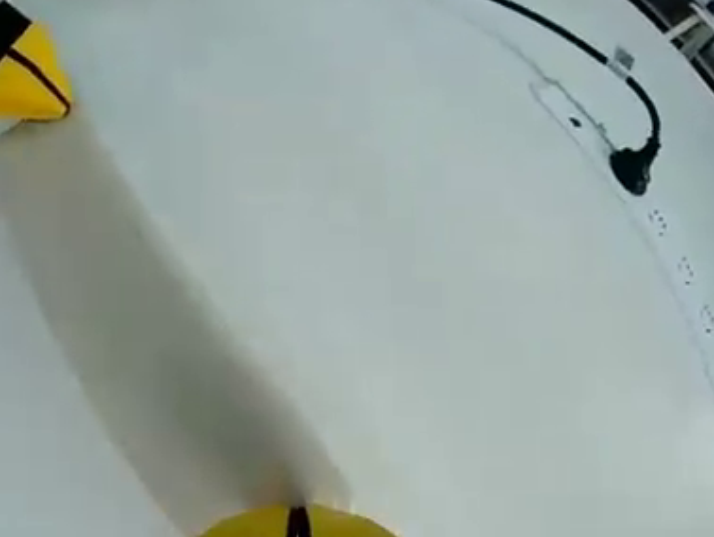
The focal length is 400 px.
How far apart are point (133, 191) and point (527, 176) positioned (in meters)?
0.218

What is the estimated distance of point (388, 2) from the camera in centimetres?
27.4

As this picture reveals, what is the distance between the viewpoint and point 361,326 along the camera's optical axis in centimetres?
16.7

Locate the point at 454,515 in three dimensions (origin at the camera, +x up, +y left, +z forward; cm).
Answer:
(-10.2, -4.6, 14.4)

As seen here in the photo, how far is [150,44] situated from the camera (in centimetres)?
21.7

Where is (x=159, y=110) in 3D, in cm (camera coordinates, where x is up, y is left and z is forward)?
(9.4, 10.6, 19.4)

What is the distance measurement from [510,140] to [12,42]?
273 millimetres

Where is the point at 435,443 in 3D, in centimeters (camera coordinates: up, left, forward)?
(-7.2, -3.5, 15.5)

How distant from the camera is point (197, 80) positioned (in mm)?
207

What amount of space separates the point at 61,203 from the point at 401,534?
0.226 meters

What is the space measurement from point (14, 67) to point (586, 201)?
1.041 ft

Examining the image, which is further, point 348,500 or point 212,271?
point 212,271

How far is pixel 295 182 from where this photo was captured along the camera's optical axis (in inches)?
7.42

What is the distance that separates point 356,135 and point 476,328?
0.378 ft

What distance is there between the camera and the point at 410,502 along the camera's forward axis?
14.3 centimetres

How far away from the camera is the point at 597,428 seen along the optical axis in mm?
173

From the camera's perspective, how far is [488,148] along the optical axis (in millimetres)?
223

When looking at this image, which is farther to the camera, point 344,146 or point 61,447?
point 344,146

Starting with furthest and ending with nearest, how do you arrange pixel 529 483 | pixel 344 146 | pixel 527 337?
pixel 344 146 > pixel 527 337 > pixel 529 483

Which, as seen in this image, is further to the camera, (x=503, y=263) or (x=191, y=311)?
(x=503, y=263)

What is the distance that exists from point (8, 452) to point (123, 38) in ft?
0.901

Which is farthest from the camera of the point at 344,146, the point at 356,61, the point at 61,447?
the point at 356,61

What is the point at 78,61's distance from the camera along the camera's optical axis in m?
0.205
